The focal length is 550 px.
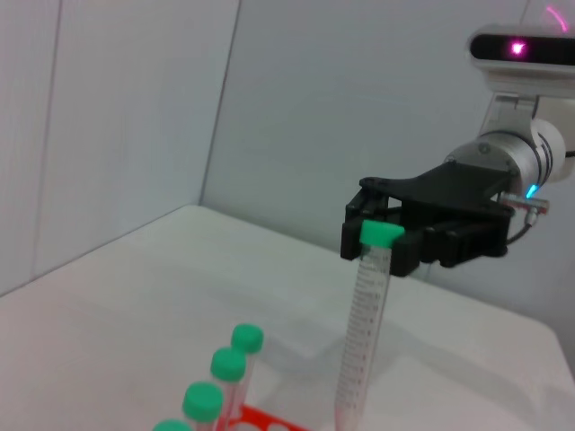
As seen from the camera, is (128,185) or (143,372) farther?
(128,185)

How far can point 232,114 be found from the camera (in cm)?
86.3

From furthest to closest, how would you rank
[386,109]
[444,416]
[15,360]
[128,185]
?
[386,109] → [128,185] → [444,416] → [15,360]

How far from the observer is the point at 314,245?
0.865 m

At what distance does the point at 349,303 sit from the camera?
0.710 meters

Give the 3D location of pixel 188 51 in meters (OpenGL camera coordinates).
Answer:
(-0.119, 0.212, -0.701)

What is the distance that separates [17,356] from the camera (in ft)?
1.506

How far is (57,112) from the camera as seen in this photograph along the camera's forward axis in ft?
1.662

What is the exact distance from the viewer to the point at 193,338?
54.7 centimetres

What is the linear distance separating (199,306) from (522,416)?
35.7cm

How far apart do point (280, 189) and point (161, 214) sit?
194 millimetres

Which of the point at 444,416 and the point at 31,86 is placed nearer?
the point at 31,86

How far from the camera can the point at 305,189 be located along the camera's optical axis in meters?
0.863

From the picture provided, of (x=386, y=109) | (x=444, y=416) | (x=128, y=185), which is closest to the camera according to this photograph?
(x=444, y=416)

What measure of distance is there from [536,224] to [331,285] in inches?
12.38

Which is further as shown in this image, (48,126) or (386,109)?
(386,109)

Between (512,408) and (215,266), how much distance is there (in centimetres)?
37.7

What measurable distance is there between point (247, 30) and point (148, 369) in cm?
53.7

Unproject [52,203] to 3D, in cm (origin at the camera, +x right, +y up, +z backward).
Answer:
(-22.7, 1.4, -54.9)

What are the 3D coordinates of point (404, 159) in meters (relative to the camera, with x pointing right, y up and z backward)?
(0.182, 0.086, -0.809)

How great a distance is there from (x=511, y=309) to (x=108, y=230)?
1.956 feet

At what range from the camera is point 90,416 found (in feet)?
1.372

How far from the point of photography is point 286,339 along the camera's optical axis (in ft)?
1.925
